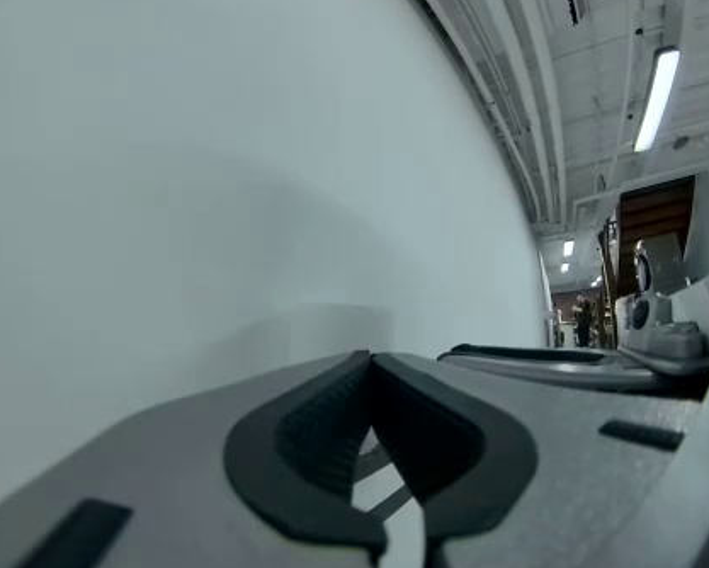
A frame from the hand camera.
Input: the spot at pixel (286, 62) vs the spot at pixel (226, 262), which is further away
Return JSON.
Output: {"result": "spot at pixel (286, 62)"}
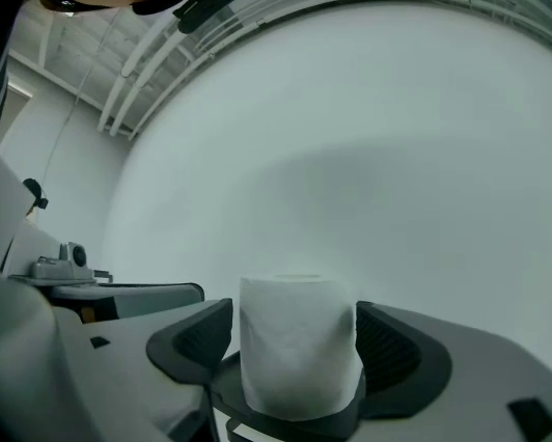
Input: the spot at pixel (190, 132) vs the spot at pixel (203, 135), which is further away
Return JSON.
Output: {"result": "spot at pixel (190, 132)"}
